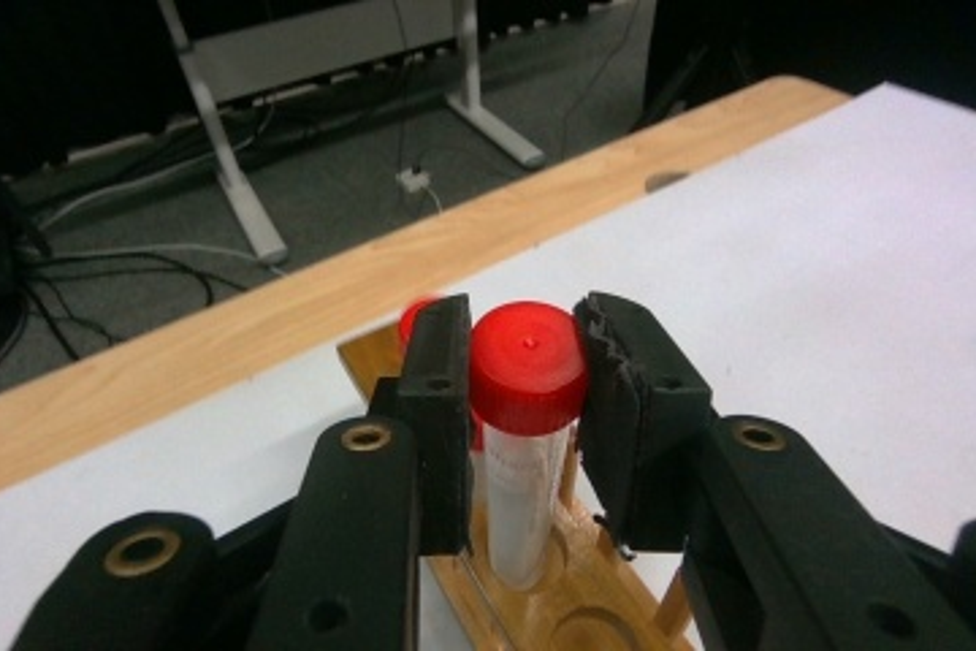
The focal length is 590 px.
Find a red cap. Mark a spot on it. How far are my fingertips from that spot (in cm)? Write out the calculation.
Where the fingertips would meet: pixel (521, 365), depth: about 11.4 cm
Red cap: pixel (530, 370), depth: about 8.9 cm
Ahead = object depth - fingertip depth = 8.9 - 11.4 = -2.5 cm
Right of the fingertips: about -0.1 cm
Down from the fingertips: about -0.1 cm
Total distance = sqrt(ahead^2 + right^2 + down^2) = sqrt((-2.5)^2 + (-0.1)^2 + (-0.1)^2) = 2.5 cm
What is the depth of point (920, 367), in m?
0.310
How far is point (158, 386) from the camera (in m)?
0.355
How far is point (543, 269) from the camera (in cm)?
38.0
